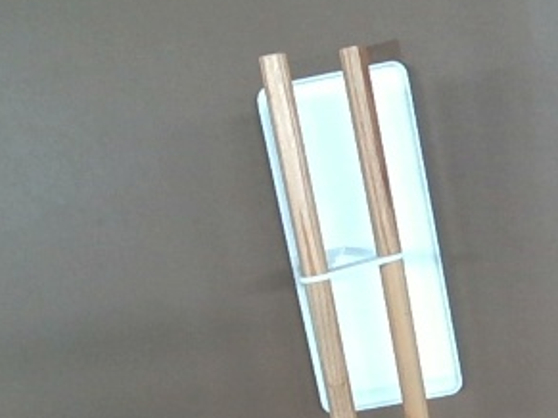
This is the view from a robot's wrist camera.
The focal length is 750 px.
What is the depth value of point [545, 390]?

Approx. 0.514 metres.

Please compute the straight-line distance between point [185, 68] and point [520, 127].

Approx. 0.238 metres.

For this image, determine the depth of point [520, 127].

Approx. 0.512 metres.

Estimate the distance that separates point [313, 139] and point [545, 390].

Approx. 0.247 metres.

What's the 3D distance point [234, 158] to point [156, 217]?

Approx. 0.072 metres.

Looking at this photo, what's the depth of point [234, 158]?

Approx. 0.548 metres.

